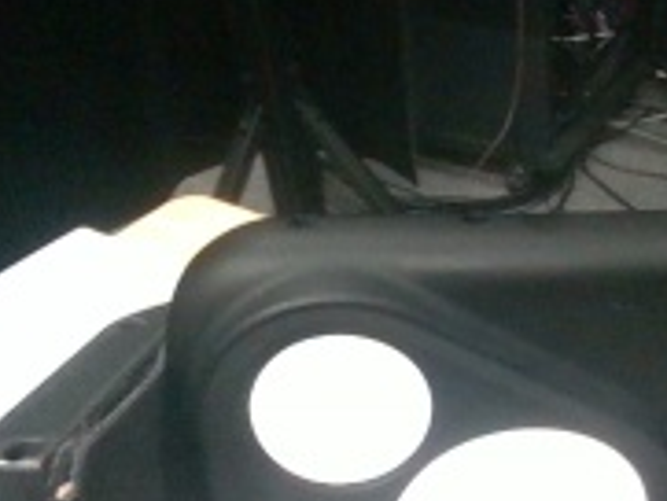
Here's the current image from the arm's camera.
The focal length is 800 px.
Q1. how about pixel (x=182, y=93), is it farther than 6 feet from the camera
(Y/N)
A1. N

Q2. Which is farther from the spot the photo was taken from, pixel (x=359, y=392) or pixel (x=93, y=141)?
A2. pixel (x=93, y=141)

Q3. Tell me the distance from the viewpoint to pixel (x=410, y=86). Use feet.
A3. 4.9 feet

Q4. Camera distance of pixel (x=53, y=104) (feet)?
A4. 4.4 feet

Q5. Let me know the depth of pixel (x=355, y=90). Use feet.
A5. 5.1 feet

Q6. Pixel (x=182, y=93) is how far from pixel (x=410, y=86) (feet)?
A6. 1.4 feet

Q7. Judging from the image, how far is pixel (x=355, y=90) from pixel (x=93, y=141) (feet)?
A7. 1.6 feet

